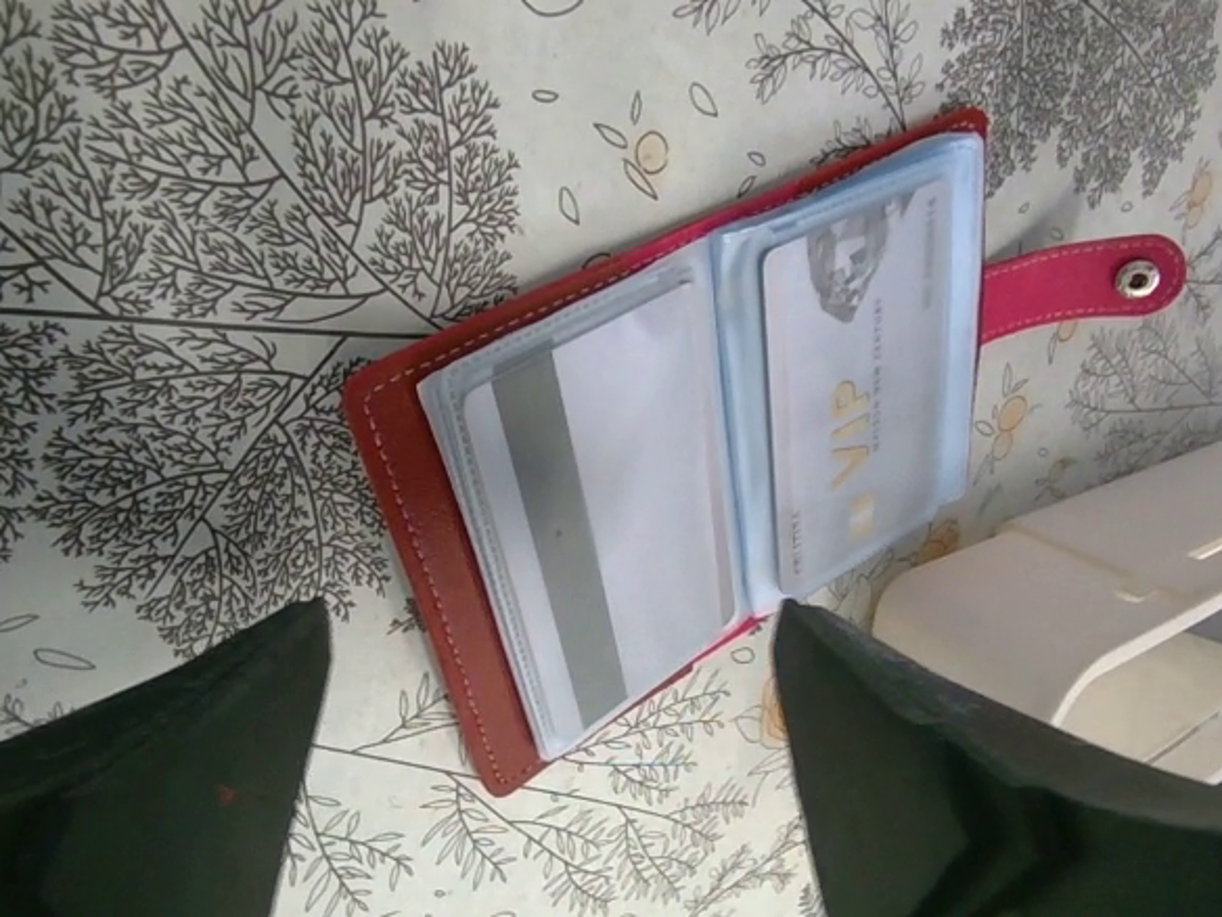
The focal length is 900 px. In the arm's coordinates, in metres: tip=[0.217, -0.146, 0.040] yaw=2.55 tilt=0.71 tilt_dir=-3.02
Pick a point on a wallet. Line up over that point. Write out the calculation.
Wallet: pixel (666, 438)
Where the gripper would land: (491, 571)
Error right in the image ≈ 0.039 m
Error up in the image ≈ 0.019 m
Image right, in the arm's axes = (cos(yaw), sin(yaw)) = (cos(2.55), sin(2.55)) = (-0.830, 0.558)
Image up, in the arm's axes = (-sin(yaw), cos(yaw)) = (-0.558, -0.830)
Move = error right × image right + error up × image up = 0.039 × (-0.830, 0.558) + 0.019 × (-0.558, -0.830) = (-0.043, 0.006) m
Goal = tip + move = (0.217, -0.146) + (-0.043, 0.006) = (0.174, -0.140) m
Length of the move = √((-0.043)² + 0.006²) = 0.043 m
Lined up to begin with (within 0.02 m)? 0.043 ≥ 0.02, so no
